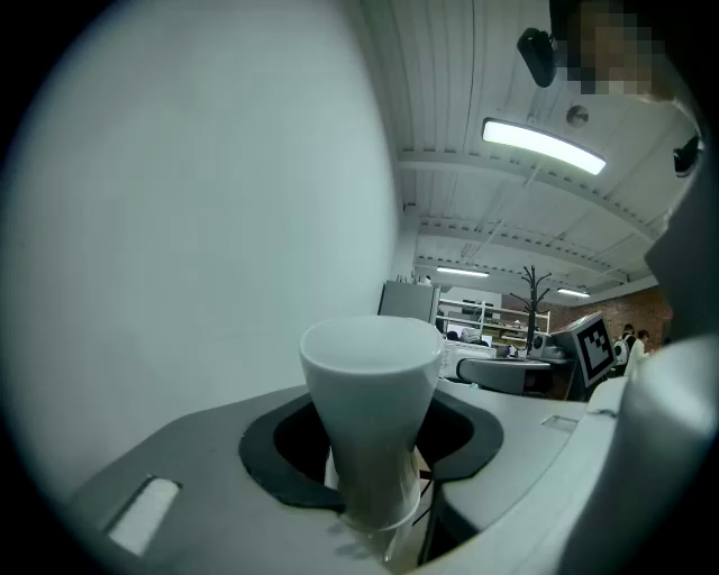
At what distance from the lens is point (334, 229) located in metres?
0.699

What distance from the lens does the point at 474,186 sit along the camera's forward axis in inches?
67.21

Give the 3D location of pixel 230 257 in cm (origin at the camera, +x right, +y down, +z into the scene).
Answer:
(-29.8, -7.1, 32.3)

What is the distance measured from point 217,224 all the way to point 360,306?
3.290ft

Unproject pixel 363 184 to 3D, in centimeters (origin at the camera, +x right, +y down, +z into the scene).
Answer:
(0.0, -61.1, 89.9)

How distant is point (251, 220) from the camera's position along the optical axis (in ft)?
1.144

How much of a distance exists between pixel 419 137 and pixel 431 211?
1.271 meters

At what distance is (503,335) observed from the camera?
10.566 ft

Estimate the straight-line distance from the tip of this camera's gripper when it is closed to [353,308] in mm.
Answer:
972

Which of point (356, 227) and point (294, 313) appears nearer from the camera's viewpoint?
point (294, 313)

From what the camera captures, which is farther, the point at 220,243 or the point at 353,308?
the point at 353,308

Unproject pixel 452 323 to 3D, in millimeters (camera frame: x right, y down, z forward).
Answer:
(2114, 829, 3750)

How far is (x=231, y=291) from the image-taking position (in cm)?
34.1

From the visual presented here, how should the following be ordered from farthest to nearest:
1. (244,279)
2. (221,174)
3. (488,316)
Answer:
(488,316), (244,279), (221,174)

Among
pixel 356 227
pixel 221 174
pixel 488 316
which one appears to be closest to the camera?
pixel 221 174

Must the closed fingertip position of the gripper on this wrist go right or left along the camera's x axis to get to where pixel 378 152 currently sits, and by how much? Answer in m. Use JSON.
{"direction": "right", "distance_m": 0.096}

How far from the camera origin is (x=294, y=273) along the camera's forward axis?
0.529m

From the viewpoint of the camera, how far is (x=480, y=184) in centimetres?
164.3

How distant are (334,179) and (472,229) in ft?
9.325

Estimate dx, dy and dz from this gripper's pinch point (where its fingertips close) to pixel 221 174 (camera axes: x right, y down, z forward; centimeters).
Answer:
(-29.9, -29.0, 13.9)

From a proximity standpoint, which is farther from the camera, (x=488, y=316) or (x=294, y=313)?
(x=488, y=316)

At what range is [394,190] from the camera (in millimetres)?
1660

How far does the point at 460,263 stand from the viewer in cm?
387.2

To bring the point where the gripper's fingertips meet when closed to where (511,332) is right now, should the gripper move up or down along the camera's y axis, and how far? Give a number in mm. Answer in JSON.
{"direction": "down", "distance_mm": 975}

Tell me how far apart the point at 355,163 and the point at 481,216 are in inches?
92.59

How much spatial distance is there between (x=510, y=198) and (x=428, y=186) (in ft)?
3.622

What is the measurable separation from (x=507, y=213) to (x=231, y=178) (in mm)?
2993
